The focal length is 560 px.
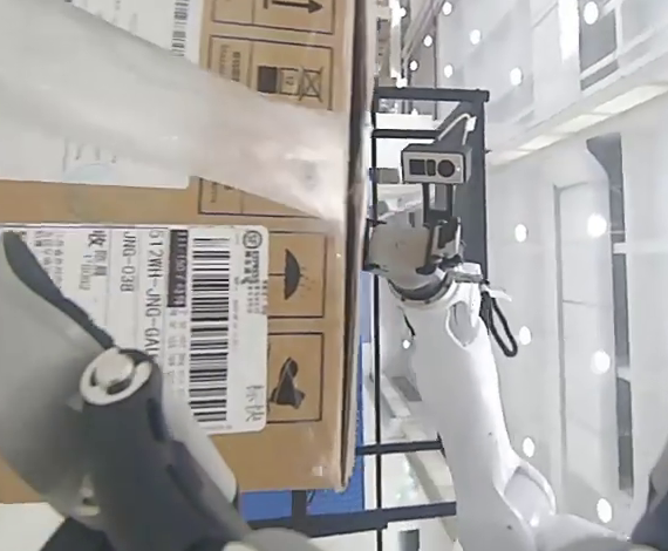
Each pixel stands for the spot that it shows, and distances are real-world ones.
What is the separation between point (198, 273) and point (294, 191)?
4.6 cm

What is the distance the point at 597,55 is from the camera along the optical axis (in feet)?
16.12

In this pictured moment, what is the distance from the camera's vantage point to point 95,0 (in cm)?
21.7

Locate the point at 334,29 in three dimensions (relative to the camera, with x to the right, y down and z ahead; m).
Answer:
(-0.001, -0.102, 0.228)

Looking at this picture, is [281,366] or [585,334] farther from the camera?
[585,334]

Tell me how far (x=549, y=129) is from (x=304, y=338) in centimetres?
595.9

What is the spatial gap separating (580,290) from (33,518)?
20.271ft

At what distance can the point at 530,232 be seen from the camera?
6.31m

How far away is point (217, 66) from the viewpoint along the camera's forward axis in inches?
8.74

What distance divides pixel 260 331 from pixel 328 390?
34 mm

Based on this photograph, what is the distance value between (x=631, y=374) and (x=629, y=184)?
6.308 ft

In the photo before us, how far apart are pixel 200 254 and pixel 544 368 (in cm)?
656.9

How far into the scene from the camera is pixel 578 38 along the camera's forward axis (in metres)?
4.91

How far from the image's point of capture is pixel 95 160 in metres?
0.21

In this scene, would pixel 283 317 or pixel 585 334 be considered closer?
pixel 283 317

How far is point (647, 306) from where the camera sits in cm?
510.2

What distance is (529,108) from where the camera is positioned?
18.446 feet

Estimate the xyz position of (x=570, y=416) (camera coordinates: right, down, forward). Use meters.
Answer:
(2.561, 1.568, 5.956)

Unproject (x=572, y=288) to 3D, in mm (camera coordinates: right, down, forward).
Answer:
(2623, 174, 5938)

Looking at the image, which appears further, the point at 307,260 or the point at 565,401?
the point at 565,401

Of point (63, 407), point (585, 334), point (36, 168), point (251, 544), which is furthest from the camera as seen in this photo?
point (585, 334)

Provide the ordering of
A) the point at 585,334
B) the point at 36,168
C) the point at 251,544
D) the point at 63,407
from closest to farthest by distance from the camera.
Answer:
the point at 251,544, the point at 63,407, the point at 36,168, the point at 585,334

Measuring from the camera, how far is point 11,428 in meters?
0.09
